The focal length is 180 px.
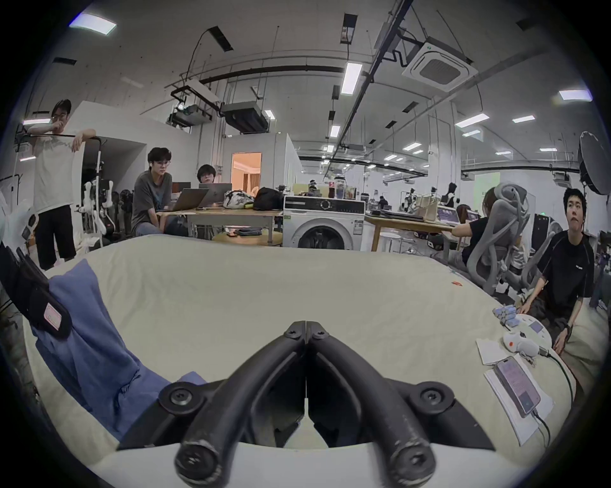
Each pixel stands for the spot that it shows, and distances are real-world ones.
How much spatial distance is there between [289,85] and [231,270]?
7062 mm

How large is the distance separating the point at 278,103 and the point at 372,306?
8.285 m

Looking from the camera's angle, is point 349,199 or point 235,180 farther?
point 235,180

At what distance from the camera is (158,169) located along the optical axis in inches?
45.87

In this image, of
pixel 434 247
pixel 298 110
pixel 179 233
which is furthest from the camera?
pixel 298 110

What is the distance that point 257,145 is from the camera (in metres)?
5.484

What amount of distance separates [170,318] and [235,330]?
0.168 meters

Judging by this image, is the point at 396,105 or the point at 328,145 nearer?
the point at 396,105

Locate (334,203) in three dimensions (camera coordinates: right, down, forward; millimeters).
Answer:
(201, -283, 1226)

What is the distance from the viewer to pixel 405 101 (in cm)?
477.4

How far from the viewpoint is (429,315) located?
391 millimetres

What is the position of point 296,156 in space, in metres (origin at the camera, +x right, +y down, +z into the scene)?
(-0.378, -3.844, 7.327)

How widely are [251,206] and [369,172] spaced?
7.340 meters

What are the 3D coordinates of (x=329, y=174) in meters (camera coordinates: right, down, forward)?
(1.074, -3.103, 7.636)

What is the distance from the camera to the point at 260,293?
1.607 feet

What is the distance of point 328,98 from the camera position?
225.46 inches

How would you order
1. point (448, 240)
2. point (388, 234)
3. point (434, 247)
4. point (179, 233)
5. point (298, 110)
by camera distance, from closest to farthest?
point (448, 240) < point (179, 233) < point (388, 234) < point (434, 247) < point (298, 110)

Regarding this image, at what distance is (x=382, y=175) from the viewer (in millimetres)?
7188

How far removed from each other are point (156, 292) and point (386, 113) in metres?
9.068

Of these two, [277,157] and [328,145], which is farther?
[328,145]

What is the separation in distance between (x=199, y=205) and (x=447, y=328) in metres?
1.750

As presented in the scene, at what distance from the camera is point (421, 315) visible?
0.395 meters

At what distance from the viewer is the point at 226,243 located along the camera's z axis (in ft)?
3.319
